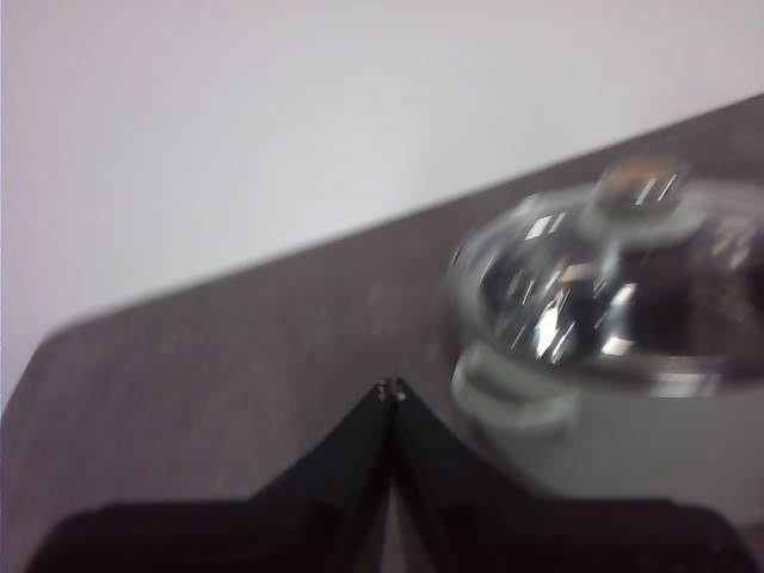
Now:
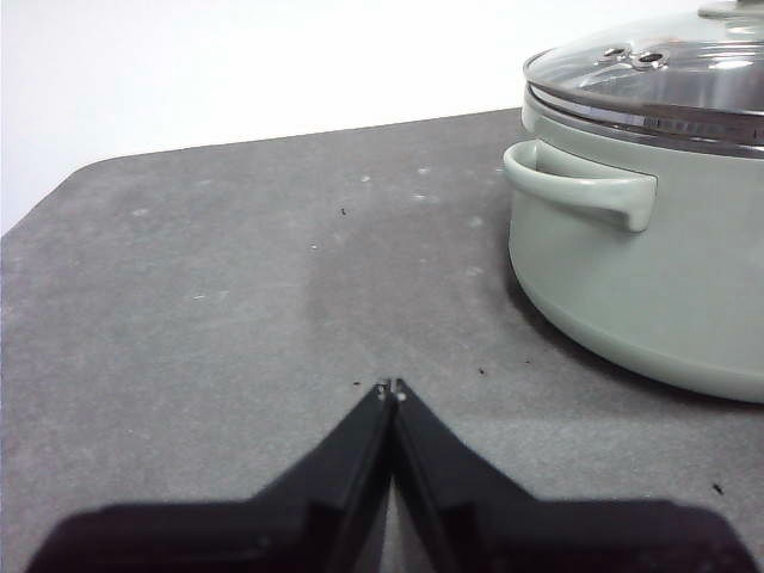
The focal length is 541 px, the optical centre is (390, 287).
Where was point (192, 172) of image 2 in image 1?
[157, 330]
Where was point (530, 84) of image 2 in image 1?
[458, 298]
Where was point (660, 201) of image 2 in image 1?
[580, 413]
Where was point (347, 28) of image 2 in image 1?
[274, 163]
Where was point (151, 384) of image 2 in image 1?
out of view
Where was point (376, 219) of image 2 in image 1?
[343, 362]
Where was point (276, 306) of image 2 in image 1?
hidden
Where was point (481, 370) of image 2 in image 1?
hidden
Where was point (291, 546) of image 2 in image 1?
on the gripper
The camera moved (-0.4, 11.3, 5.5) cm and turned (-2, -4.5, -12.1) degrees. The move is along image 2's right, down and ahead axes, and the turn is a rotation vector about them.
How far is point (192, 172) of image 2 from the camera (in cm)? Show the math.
Same point in image 1: (157, 330)
Lens distortion: small
With the camera's turn undone = (157, 330) rotated by (2, 4.5, 12.1) degrees = (204, 266)
Shift in y = 266 − 172 = 94 px
Pixels from centre = 266 − 287 = -21 px
Depth = (focal length × move down − pixels from centre × move ahead) ÷ shift = (541 × 11.3 − (-21) × 5.5) ÷ 94 = (6113.3 − (-115.5)) ÷ 94 = 6228.8 ÷ 94 = 66.3 cm
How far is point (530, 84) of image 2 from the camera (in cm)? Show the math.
Same point in image 1: (458, 298)
Lens distortion: small
With the camera's turn undone = (458, 298) rotated by (2, 4.5, 12.1) degrees = (499, 298)
Shift in y = 298 − 84 = 214 px
Pixels from centre = 298 − 287 = 11 px
Depth = (focal length × move down − pixels from centre × move ahead) ÷ shift = (541 × 11.3 − 11 × 5.5) ÷ 214 = (6113.3 − 60.5) ÷ 214 = 6052.8 ÷ 214 = 28.3 cm
